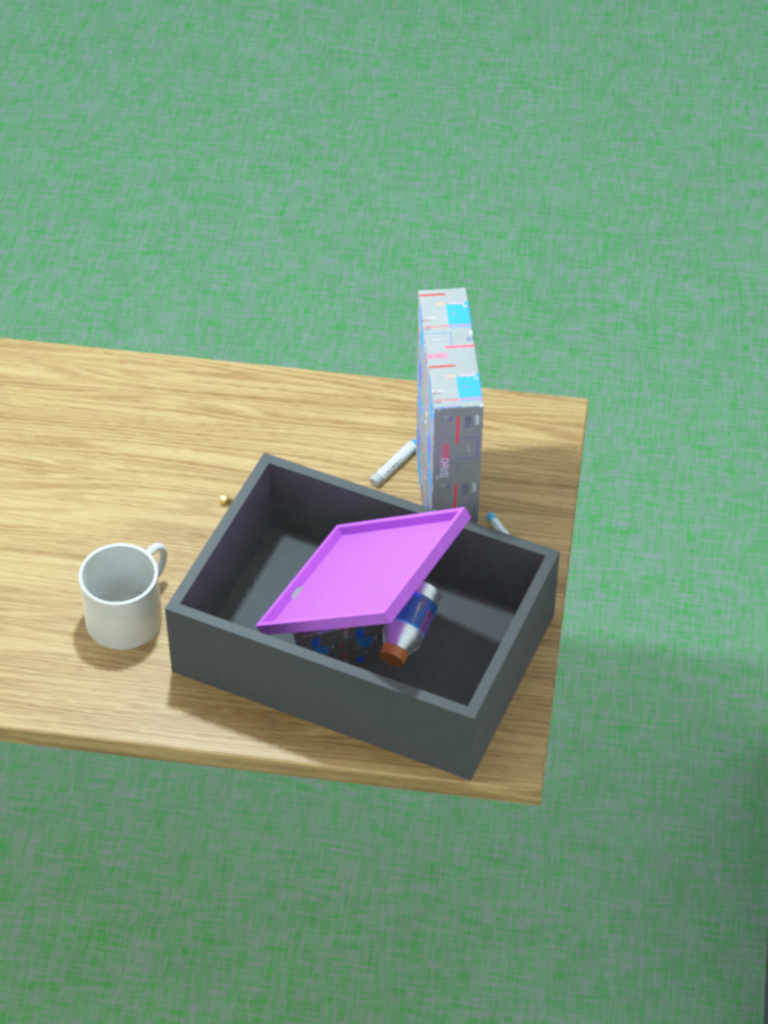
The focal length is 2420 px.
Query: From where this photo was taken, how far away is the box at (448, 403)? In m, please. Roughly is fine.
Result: 2.7
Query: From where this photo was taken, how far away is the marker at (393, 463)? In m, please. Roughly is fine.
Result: 3.0
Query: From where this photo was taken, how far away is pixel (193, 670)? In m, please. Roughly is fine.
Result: 2.8
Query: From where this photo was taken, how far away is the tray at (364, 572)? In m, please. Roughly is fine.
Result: 2.8
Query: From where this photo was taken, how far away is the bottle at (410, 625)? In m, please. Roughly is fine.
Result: 2.7
